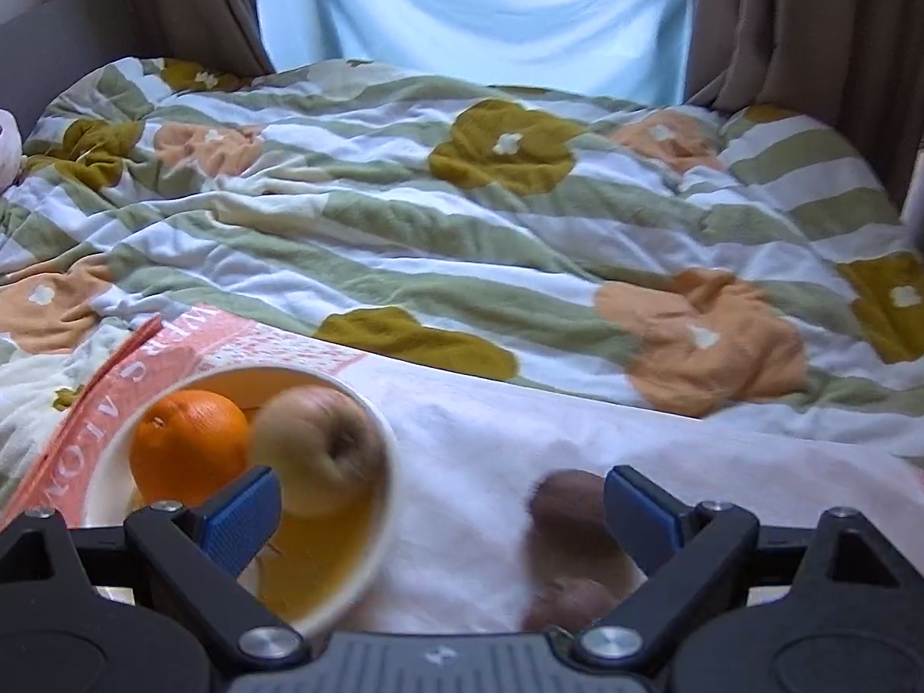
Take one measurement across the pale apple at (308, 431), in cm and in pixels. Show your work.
Real size ≈ 7.3 cm
Edge pixels: (290, 388), (343, 511)
Size in the image = √((343 − 290)² + (511 − 388)²) = 134 px
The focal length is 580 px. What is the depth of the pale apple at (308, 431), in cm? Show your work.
Distance = focal length × real size / size in the image = 580 × 7.3 / 134 = 31.6 cm
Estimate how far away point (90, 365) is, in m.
0.720
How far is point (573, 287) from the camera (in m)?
0.727
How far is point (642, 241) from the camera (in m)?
0.771
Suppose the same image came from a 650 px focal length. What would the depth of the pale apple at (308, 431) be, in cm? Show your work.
Distance = focal length × real size / size in the image = 650 × 7.3 / 134 = 35.4 cm
